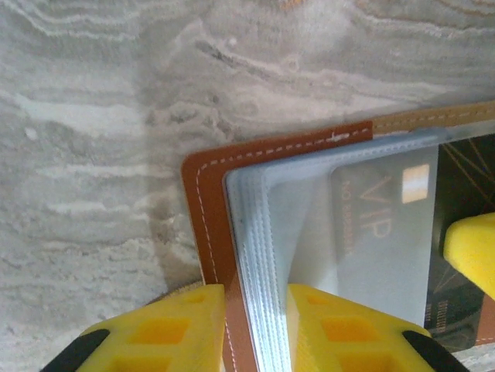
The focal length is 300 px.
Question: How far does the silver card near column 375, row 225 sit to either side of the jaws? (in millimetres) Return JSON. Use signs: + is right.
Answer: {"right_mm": 36}

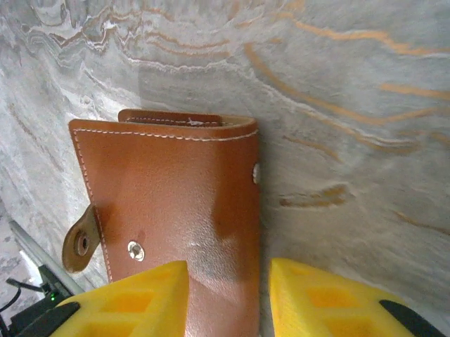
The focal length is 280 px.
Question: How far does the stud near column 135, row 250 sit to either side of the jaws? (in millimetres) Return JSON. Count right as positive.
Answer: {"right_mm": -39}

